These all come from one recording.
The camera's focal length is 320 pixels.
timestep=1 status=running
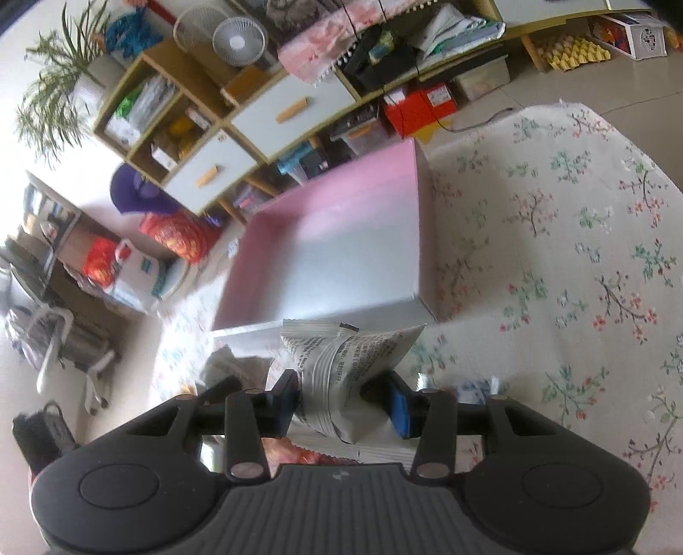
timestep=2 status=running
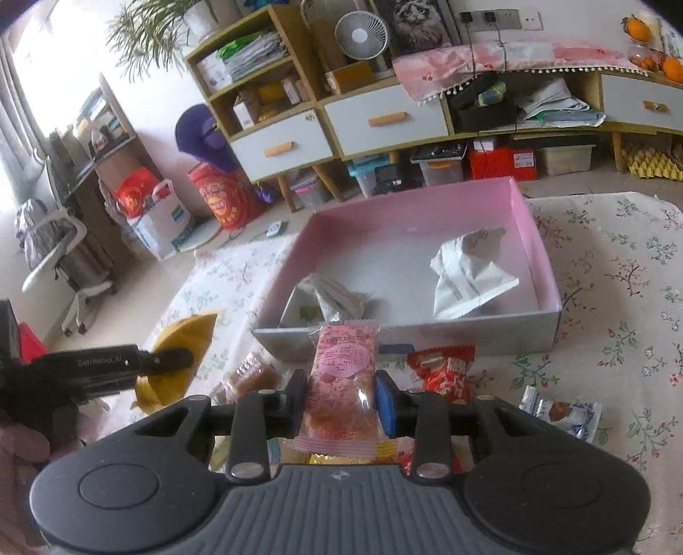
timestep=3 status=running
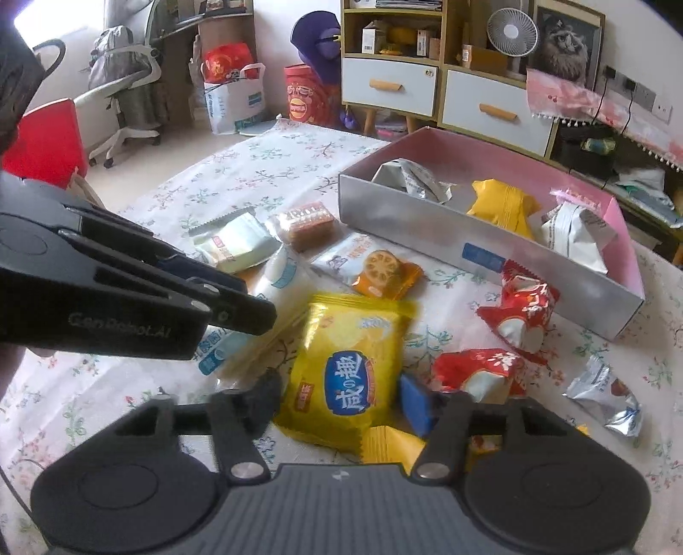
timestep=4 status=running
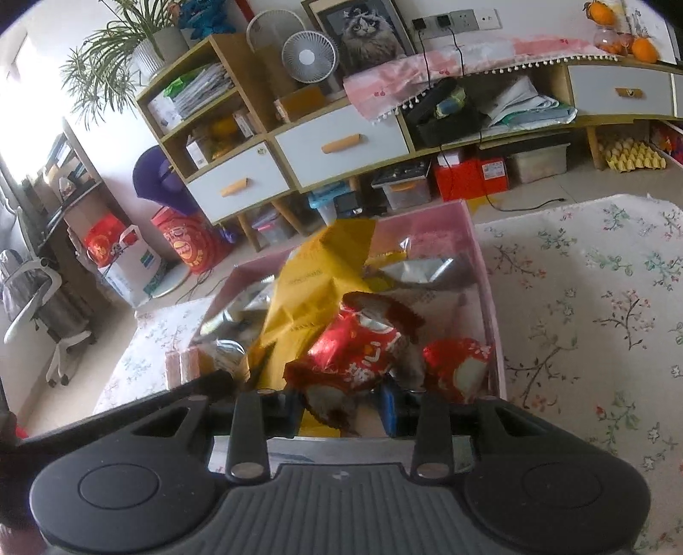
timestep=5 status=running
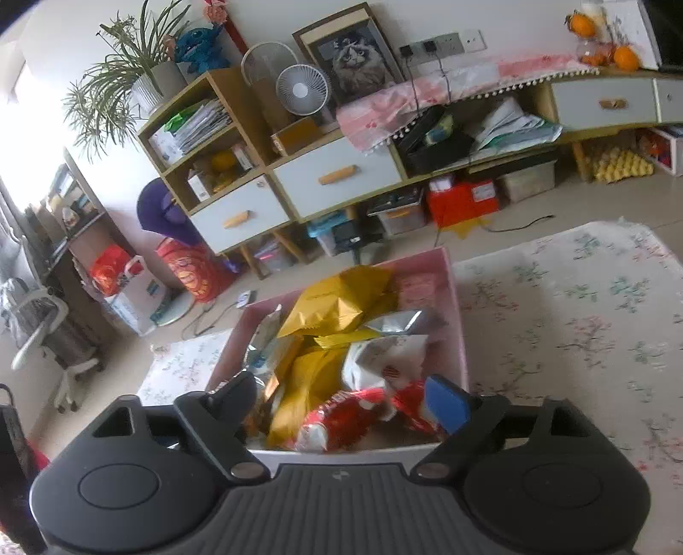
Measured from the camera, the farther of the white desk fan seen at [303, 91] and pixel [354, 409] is the white desk fan seen at [303, 91].
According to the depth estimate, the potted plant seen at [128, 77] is 0.74 metres from the camera.
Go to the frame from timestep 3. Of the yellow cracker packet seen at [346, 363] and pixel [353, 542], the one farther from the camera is the yellow cracker packet seen at [346, 363].
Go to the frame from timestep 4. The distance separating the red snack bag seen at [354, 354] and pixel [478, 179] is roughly 0.91 metres.
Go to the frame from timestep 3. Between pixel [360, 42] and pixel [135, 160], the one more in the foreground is pixel [360, 42].
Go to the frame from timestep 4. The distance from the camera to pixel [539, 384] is 0.16 metres.
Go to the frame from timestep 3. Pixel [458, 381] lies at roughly 0.12 metres from the camera.
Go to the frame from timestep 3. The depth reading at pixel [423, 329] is 0.19 metres.
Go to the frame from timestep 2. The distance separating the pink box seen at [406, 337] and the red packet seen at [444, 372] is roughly 0.04 metres.
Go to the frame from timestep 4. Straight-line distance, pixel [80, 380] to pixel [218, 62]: 1.64 metres.
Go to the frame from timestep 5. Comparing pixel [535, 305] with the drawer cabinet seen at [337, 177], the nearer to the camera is pixel [535, 305].
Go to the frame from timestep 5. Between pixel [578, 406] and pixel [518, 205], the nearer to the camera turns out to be pixel [578, 406].
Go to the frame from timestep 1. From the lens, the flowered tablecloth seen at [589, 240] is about 0.19 metres away.
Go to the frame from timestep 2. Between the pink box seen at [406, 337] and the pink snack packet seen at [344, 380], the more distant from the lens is the pink box.
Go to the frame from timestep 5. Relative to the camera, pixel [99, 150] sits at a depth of 1.04 metres.
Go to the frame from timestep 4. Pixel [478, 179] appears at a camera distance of 0.84 metres.
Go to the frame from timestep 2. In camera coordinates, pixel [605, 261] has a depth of 0.23 metres.
